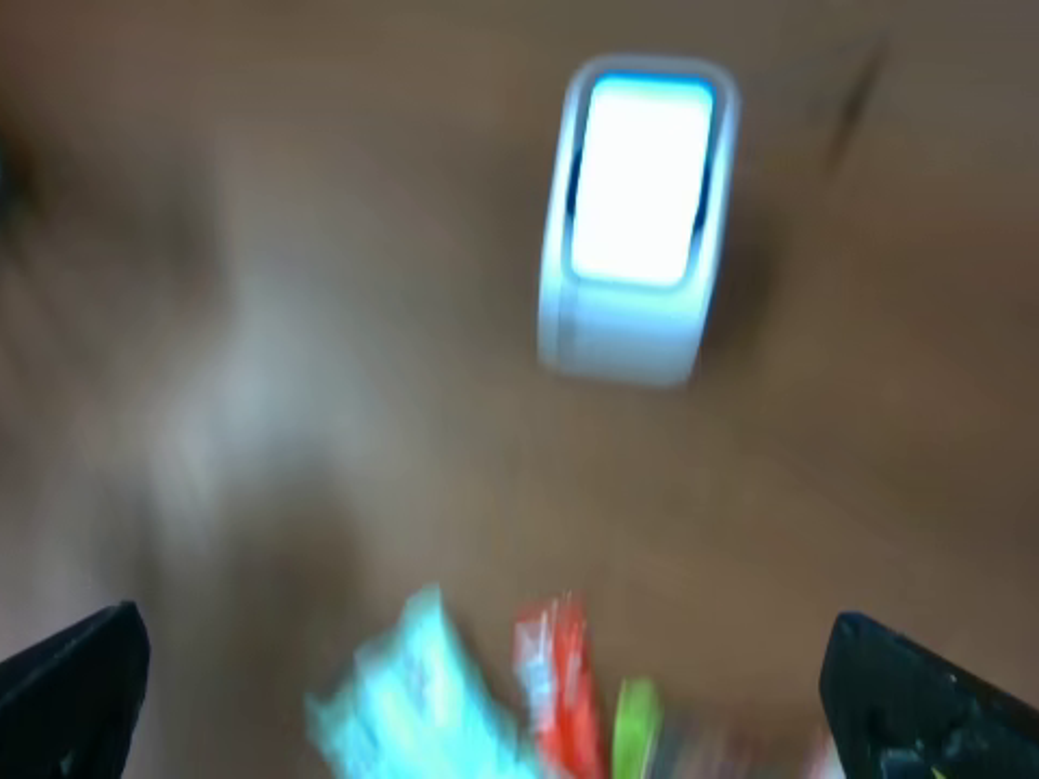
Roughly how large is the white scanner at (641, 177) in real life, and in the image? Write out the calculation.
Real span ≈ 17.2 cm
Opposite edges: (615, 380), (657, 56)
Apparent span = √((657 − 615)² + (380 − 56)²) = 327 px
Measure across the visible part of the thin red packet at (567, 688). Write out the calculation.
Real span ≈ 3.0 cm
Opposite edges: (527, 693), (592, 685)
Apparent span = √((592 − 527)² + (693 − 685)²) = 65 px
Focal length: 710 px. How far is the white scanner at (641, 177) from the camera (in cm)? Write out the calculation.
Distance from the camera = focal length × real span / apparent span = 710 × 17.2 / 327 = 37.3 cm
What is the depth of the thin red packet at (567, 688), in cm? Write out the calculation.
Distance from the camera = focal length × real span / apparent span = 710 × 3.0 / 65 = 32.8 cm
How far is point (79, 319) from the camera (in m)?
0.45
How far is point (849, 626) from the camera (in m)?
0.09
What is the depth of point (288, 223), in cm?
46.0
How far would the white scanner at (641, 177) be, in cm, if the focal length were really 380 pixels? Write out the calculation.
Distance from the camera = focal length × real span / apparent span = 380 × 17.2 / 327 = 20.0 cm
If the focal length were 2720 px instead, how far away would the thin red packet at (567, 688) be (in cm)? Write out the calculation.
Distance from the camera = focal length × real span / apparent span = 2720 × 3.0 / 65 = 125.5 cm
